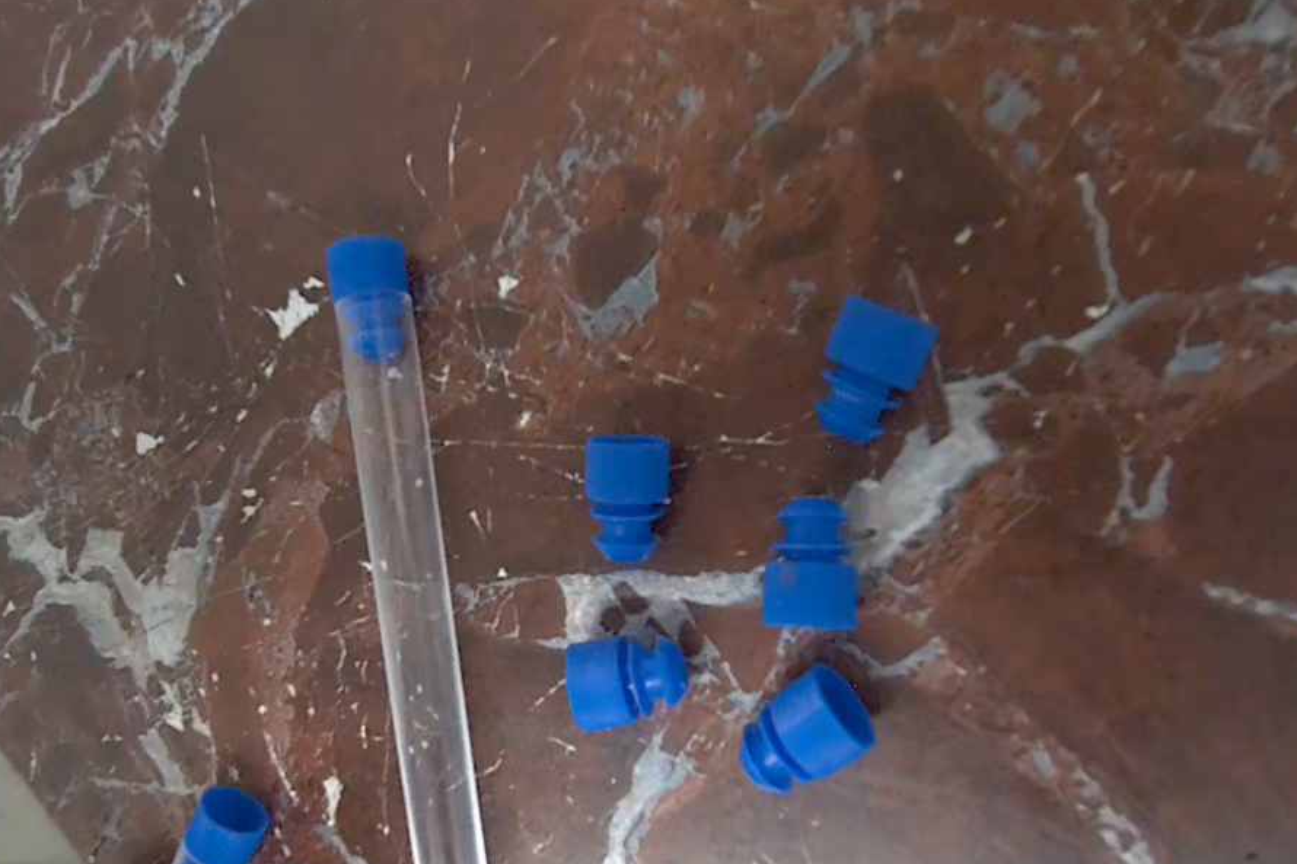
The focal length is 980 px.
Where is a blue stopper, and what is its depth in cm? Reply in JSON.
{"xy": [812, 730], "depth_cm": 16.1}
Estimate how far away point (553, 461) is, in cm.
19.3
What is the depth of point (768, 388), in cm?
17.7
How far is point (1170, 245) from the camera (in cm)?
15.2
